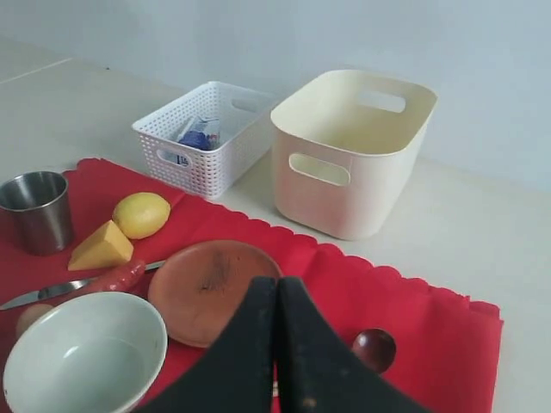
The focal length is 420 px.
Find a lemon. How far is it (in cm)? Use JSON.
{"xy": [140, 214], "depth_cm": 52.3}
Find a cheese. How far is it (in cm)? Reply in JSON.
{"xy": [106, 249], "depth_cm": 49.1}
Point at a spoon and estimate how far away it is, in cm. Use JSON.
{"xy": [374, 346], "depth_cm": 42.4}
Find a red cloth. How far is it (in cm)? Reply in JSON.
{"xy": [446, 335], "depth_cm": 44.1}
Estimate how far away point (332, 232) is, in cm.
56.0
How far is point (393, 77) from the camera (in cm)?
68.7
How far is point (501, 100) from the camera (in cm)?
62.4
